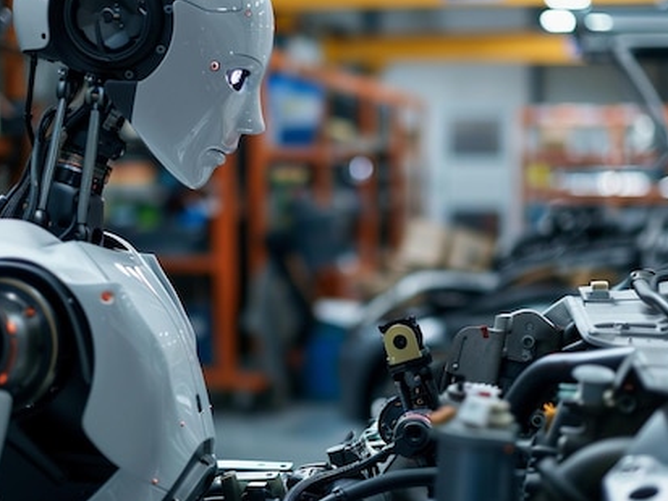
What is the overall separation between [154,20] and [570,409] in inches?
43.1

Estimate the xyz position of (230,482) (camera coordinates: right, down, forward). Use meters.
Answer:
(-0.23, 0.51, 2.35)

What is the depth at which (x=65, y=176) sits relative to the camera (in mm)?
2196

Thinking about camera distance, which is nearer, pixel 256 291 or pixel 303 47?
pixel 256 291

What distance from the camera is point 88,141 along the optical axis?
7.12 ft

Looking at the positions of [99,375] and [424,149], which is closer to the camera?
[99,375]

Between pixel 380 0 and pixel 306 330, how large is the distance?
3651 mm

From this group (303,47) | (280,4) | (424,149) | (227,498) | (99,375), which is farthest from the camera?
(424,149)

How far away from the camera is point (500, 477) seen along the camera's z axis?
1.65 meters

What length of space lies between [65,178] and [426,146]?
17.8 metres

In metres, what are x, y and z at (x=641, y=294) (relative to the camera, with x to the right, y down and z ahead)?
(0.60, 0.09, 2.08)

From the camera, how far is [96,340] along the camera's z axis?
1963 mm

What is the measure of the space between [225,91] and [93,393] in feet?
2.27

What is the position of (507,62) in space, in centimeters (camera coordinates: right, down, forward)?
(315, -343, 1932)

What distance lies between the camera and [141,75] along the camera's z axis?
2.15m

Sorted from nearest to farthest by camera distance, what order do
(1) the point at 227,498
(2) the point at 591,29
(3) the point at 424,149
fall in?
1. (1) the point at 227,498
2. (2) the point at 591,29
3. (3) the point at 424,149

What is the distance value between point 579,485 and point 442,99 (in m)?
18.4

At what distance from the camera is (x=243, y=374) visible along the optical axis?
7843 mm

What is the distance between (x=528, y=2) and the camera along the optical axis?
976 centimetres

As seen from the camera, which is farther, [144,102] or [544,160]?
[544,160]

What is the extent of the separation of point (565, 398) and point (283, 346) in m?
6.14

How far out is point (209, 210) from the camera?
797 centimetres

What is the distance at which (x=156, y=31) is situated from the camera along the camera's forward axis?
2.12 metres
